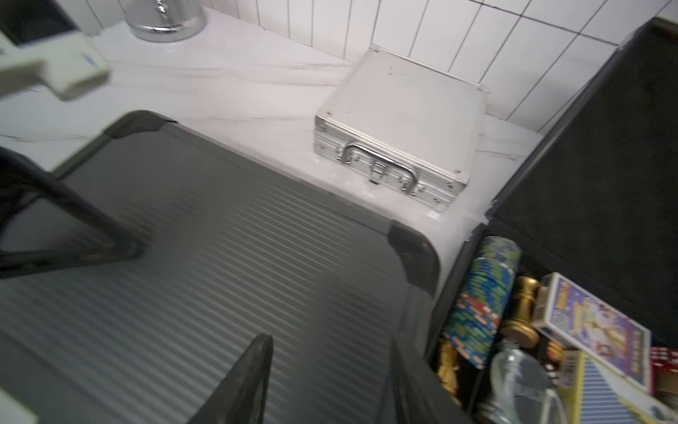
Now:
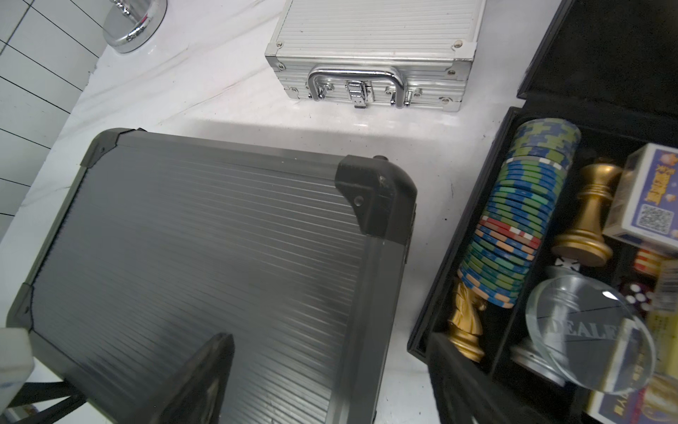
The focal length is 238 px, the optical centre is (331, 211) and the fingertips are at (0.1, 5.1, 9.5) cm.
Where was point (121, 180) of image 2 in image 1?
[161, 164]
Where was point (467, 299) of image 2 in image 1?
[450, 358]
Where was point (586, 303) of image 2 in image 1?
[525, 372]
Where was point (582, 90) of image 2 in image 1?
[521, 227]
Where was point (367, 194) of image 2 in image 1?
[413, 253]
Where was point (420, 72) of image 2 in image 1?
[427, 177]
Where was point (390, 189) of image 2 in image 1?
[430, 254]
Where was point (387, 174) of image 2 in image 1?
[428, 243]
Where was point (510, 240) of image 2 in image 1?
[483, 315]
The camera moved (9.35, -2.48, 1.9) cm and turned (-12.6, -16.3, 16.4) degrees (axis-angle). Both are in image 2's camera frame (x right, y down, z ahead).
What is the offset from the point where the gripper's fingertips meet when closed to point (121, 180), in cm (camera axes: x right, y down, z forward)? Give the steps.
Same point in image 1: (161, 164)
Lens distortion: small
Corrected for the turn = (161, 164) rotated by (12.6, 16.3, -16.4) degrees = (230, 155)
Parallax in x = 230 - 121 = 109 px
Pixels from centre = 230 - 331 = -101 px
Depth = (focal length × move right - pixels from centre × move ahead) / parallax = (238 × 9.35 - (-101) × 1.9) / 109 = (2225.3 - (-191.9)) / 109 = 2417.2 / 109 = 22.2 cm
Right of the camera ≈ -19.7 cm
Down from the camera ≈ -2.7 cm
Offset = (right, down, depth) - fingertips = (-19.7, -2.7, 22.2) - (0.1, 5.1, 9.5) = (-19.8, -7.8, 12.7) cm
Between the fingers? no
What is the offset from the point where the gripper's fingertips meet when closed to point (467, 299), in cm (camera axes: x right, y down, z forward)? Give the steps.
Same point in image 1: (450, 358)
Lens distortion: small
Corrected for the turn = (450, 358) rotated by (12.6, 16.3, -16.4) degrees = (570, 265)
Parallax in x = 570 - 467 = 103 px
Pixels from centre = 570 - 331 = 239 px
Depth = (focal length × move right - pixels from centre × move ahead) / parallax = (238 × 9.35 - 239 × 1.9) / 103 = (2225.3 - 454.1) / 103 = 1771.2 / 103 = 17.2 cm
Right of the camera ≈ 9.9 cm
Down from the camera ≈ 6.0 cm
Offset = (right, down, depth) - fingertips = (9.9, 6.0, 17.2) - (0.1, 5.1, 9.5) = (9.8, 0.9, 7.7) cm
Between the fingers? no
